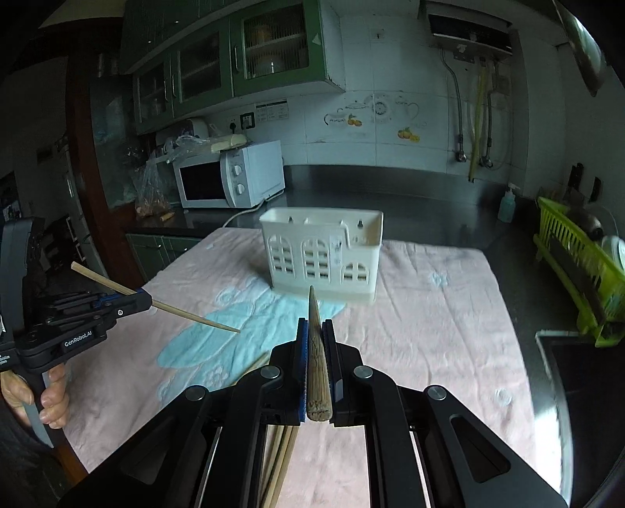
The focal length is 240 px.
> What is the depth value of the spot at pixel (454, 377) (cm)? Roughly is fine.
26 centimetres.
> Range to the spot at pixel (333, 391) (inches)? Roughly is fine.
3 inches.
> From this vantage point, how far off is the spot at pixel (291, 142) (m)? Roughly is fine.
1.07 metres.
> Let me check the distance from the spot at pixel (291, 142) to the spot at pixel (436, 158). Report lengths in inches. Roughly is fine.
27 inches.
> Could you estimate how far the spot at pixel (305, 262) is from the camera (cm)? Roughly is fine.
39 centimetres.
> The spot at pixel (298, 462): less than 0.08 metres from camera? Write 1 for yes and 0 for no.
0
